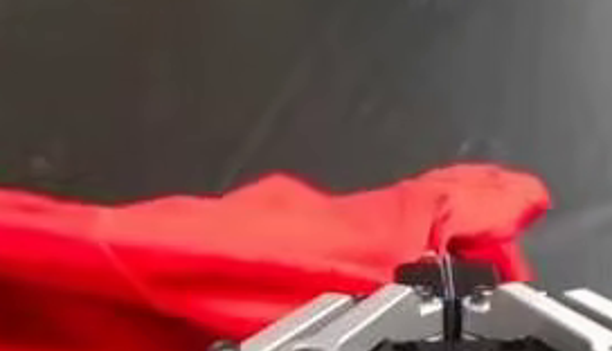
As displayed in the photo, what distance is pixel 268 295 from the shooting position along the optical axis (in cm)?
26.5

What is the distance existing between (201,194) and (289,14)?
16.8 cm

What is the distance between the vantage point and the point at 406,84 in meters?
0.402

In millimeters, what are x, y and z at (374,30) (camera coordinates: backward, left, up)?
(-450, -43, 90)

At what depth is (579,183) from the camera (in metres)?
0.320

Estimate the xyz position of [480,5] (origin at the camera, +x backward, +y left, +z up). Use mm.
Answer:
(-447, -109, 106)

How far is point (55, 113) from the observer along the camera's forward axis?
44.8 cm

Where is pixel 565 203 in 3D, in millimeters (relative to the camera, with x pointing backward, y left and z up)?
(-313, -113, -13)

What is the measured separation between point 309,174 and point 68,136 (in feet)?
0.483

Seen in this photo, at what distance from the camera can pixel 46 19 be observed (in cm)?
54.3

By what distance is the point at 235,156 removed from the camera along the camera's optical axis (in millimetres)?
384

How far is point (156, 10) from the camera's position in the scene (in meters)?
0.521

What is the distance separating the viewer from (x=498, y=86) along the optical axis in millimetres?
384

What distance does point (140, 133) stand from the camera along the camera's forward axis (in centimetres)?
41.5
